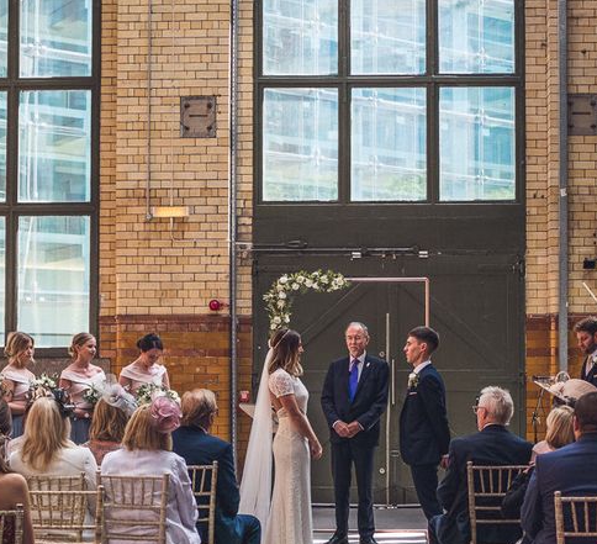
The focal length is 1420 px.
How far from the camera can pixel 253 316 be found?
43.0 ft

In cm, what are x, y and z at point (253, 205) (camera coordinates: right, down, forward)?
(-42, -62, 1321)

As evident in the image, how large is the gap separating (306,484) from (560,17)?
17.2 feet

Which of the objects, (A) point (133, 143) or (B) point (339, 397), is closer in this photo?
(B) point (339, 397)

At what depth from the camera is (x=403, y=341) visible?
13.1m

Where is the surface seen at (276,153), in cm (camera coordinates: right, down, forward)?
(-20, -111, 1333)

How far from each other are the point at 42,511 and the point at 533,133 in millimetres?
7180

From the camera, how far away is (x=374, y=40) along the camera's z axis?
1337 cm

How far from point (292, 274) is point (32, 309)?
2.53 meters

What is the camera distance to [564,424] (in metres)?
7.11

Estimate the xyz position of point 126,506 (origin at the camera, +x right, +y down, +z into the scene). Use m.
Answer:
(-0.88, 1.20, 7.31)

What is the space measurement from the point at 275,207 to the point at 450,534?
5738mm

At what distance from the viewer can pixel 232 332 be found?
13.0 m

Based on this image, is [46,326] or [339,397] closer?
[339,397]

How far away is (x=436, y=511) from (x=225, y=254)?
407 centimetres

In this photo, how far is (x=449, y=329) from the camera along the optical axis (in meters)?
13.0

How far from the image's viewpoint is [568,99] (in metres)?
12.7

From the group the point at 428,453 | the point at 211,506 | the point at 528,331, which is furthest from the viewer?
the point at 528,331

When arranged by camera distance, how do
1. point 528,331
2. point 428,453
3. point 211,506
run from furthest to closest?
point 528,331
point 428,453
point 211,506

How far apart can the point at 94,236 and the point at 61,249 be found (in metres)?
0.36

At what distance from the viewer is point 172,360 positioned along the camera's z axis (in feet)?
42.4

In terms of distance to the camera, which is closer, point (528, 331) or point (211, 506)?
point (211, 506)

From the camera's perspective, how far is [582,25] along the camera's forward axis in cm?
1272
